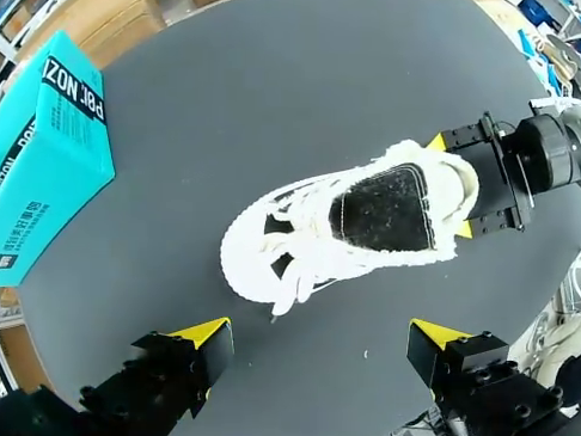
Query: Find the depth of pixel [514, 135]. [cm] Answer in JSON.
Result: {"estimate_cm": 17.1}
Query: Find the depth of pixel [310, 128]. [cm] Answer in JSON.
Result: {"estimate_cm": 26.6}
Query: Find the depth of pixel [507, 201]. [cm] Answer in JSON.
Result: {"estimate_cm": 25.1}
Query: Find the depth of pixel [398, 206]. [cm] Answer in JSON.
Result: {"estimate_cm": 14.9}
